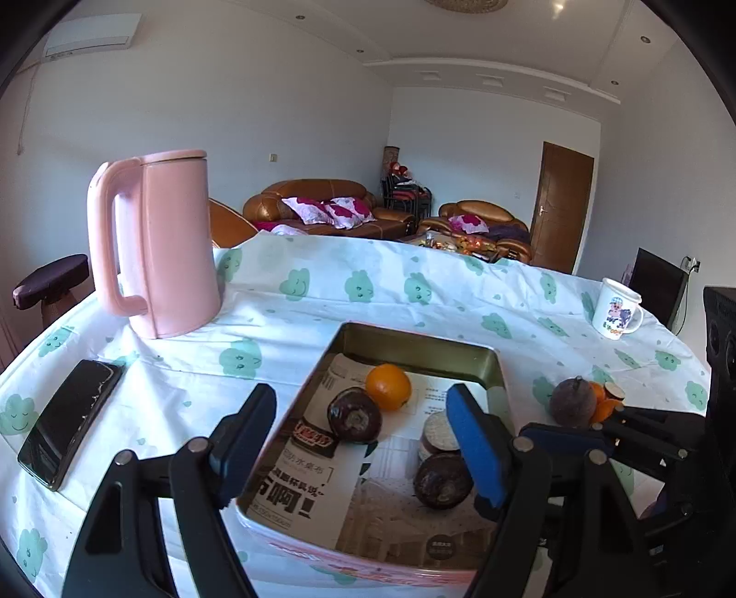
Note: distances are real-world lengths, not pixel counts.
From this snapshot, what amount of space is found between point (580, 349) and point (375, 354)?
330 mm

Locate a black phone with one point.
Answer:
(71,423)

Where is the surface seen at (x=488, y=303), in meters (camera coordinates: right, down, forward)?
(0.211, -0.018, 0.428)

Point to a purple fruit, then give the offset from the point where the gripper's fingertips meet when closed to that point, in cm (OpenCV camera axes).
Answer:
[573, 400], offset (19.4, 4.3, 6.2)

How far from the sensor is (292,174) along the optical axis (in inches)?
110.09

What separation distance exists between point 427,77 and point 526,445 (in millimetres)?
4859

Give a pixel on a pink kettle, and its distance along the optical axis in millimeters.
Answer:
(159, 244), 239 millimeters

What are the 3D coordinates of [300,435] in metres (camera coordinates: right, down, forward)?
(-0.042, 0.085, 0.183)

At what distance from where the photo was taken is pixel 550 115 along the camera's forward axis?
2.711 meters

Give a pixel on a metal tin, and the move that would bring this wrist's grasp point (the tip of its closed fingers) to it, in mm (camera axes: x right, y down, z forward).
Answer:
(416, 343), offset (53, -8, 128)

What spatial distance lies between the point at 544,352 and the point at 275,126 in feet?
9.993

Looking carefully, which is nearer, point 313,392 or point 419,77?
point 313,392

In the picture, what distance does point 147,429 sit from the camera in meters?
0.161

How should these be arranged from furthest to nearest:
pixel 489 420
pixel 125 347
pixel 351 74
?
pixel 351 74 → pixel 125 347 → pixel 489 420

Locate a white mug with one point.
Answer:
[617, 308]

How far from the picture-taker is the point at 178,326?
0.282 meters

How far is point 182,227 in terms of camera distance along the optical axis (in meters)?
0.255

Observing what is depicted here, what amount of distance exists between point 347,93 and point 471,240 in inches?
107.32

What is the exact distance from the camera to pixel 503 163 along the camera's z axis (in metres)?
3.426

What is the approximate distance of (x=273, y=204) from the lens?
2337 mm

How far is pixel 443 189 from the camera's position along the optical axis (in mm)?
4045

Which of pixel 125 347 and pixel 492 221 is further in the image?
pixel 492 221
